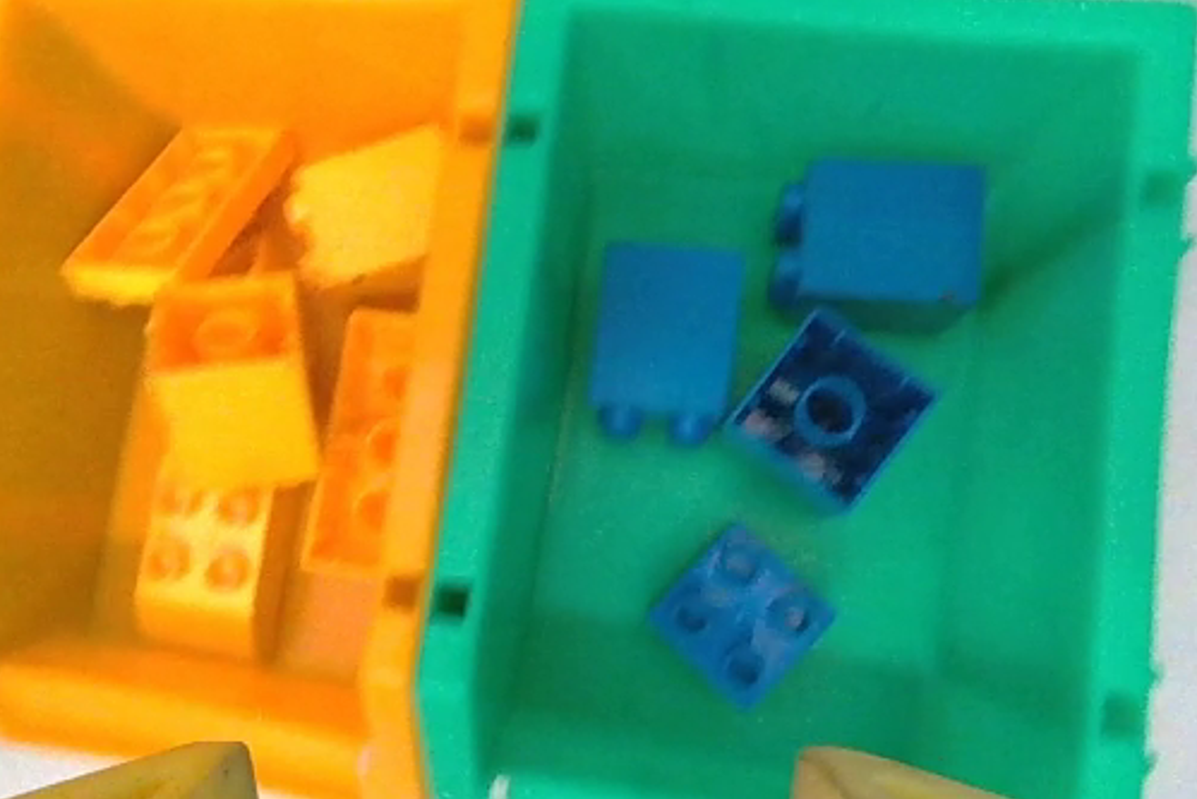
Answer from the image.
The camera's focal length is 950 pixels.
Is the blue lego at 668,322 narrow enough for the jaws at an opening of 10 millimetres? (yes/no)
No
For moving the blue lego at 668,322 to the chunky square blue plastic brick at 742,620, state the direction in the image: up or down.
Down
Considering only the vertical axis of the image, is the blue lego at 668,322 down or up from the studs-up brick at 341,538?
Up
